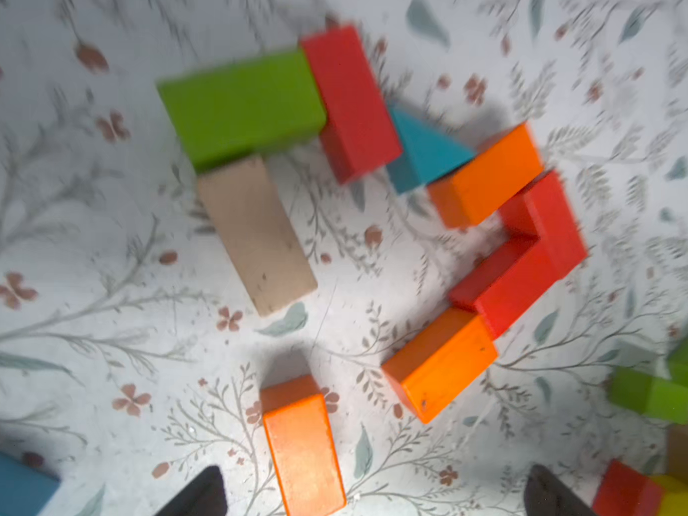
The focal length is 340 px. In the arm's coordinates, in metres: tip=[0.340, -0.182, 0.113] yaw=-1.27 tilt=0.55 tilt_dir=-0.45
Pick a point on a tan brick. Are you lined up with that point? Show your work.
Tan brick: pixel (257, 232)
Going straight down, the gripper lands at: (314, 392)
Gap right in the image ≈ -0.024 m
Gap up in the image ≈ 0.070 m
Image right, in the arm's axes = (cos(yaw), sin(yaw)) = (cos(-1.27), sin(-1.27)) = (0.296, -0.955)
Image up, in the arm's axes = (-sin(yaw), cos(yaw)) = (0.955, 0.296)
Move = gap right × image right + gap up × image up = -0.024 × (0.296, -0.955) + 0.070 × (0.955, 0.296) = (0.060, 0.044) m
Target = tip + move = (0.340, -0.182) + (0.060, 0.044) = (0.400, -0.138) m
Length of the move = √(0.060² + 0.044²) = 0.074 m
Lined up (within 0.02 m)? 0.074 ≥ 0.02, so no
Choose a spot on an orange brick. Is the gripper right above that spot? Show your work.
Orange brick: pixel (304, 449)
Going straight down, the gripper lands at: (314, 392)
Gap right in the image ≈ -0.005 m
Gap up in the image ≈ -0.024 m
Image right, in the arm's axes = (cos(yaw), sin(yaw)) = (cos(-1.27), sin(-1.27)) = (0.296, -0.955)
Image up, in the arm's axes = (-sin(yaw), cos(yaw)) = (0.955, 0.296)
Move = gap right × image right + gap up × image up = -0.005 × (0.296, -0.955) + (-0.024) × (0.955, 0.296) = (-0.024, -0.002) m
Target = tip + move = (0.340, -0.182) + (-0.024, -0.002) = (0.316, -0.184) m
Length of the move = √((-0.024)² + (-0.002)²) = 0.024 m
Lined up (within 0.02 m)? 0.024 ≥ 0.02, so no
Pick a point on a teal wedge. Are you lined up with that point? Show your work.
Teal wedge: pixel (428, 148)
Going straight down, the gripper lands at: (314, 392)
Gap right in the image ≈ 0.058 m
Gap up in the image ≈ 0.113 m
Image right, in the arm's axes = (cos(yaw), sin(yaw)) = (cos(-1.27), sin(-1.27)) = (0.296, -0.955)
Image up, in the arm's axes = (-sin(yaw), cos(yaw)) = (0.955, 0.296)
Move = gap right × image right + gap up × image up = 0.058 × (0.296, -0.955) + 0.113 × (0.955, 0.296) = (0.125, -0.022) m
Target = tip + move = (0.340, -0.182) + (0.125, -0.022) = (0.465, -0.204) m
Length of the move = √(0.125² + (-0.022)²) = 0.127 m
Lined up (within 0.02 m)? 0.127 ≥ 0.02, so no
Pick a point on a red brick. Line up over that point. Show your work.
Red brick: pixel (350, 102)
Going straight down, the gripper lands at: (314, 392)
Gap right in the image ≈ 0.017 m
Gap up in the image ≈ 0.127 m
Image right, in the arm's axes = (cos(yaw), sin(yaw)) = (cos(-1.27), sin(-1.27)) = (0.296, -0.955)
Image up, in the arm's axes = (-sin(yaw), cos(yaw)) = (0.955, 0.296)
Move = gap right × image right + gap up × image up = 0.017 × (0.296, -0.955) + 0.127 × (0.955, 0.296) = (0.126, 0.021) m
Target = tip + move = (0.340, -0.182) + (0.126, 0.021) = (0.466, -0.161) m
Length of the move = √(0.126² + 0.021²) = 0.128 m
Lined up already (within 0.02 m)? 0.128 ≥ 0.02, so no
